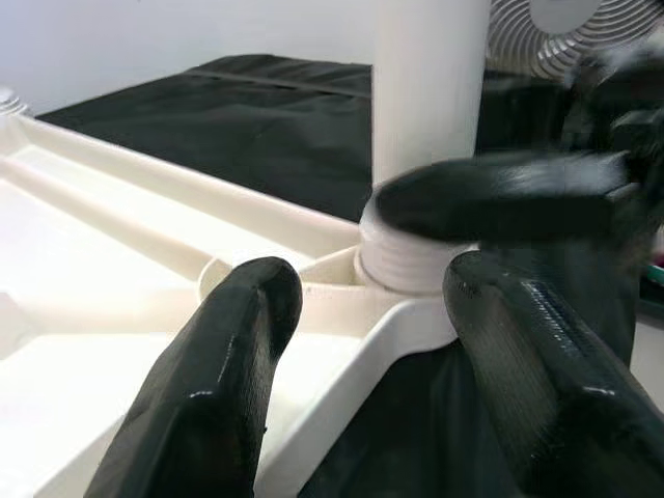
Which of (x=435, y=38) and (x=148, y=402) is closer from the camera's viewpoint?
(x=148, y=402)

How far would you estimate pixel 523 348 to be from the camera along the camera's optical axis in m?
0.064

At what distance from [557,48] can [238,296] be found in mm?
538

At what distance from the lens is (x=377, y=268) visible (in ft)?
0.488

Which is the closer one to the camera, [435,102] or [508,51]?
[435,102]

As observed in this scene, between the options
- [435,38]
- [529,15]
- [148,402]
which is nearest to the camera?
[148,402]

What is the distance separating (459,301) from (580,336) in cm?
3.1

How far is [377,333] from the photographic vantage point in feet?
0.464

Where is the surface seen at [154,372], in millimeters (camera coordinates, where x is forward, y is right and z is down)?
(64, -28, 19)

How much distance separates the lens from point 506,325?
0.069 meters

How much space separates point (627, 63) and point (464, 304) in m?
0.092

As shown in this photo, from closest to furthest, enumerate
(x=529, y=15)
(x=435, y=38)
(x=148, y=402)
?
1. (x=148, y=402)
2. (x=435, y=38)
3. (x=529, y=15)

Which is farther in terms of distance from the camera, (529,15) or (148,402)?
(529,15)

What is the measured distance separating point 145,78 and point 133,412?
61.3 centimetres

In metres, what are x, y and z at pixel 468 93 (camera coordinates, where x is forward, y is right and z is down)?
(0.135, 0.044, -0.051)

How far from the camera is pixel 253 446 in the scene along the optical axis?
7.0 centimetres

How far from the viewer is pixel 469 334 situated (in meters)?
0.087

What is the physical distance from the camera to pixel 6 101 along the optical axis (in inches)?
15.37

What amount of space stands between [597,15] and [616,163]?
0.458 meters

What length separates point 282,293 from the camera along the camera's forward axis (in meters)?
0.091

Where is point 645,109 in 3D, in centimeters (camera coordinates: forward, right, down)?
(11.6, 8.9, -4.0)

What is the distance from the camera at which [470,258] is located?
96mm

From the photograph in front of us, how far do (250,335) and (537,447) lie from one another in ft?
0.155
